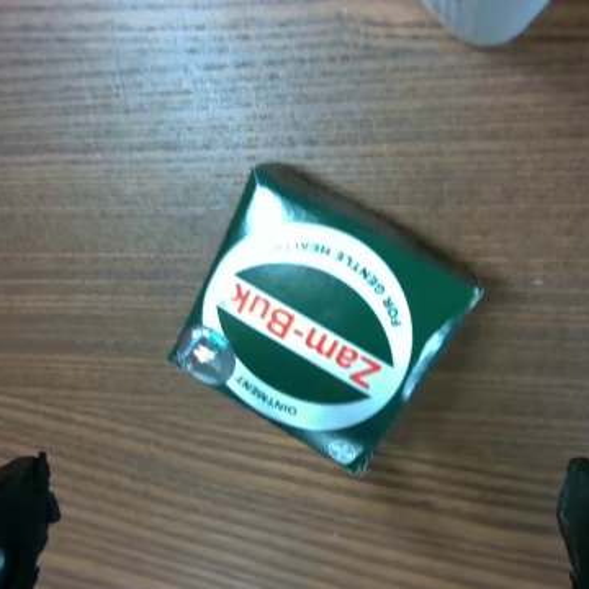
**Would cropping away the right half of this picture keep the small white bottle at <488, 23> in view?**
No

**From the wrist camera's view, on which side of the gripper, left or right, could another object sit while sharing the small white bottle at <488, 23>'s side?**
Right

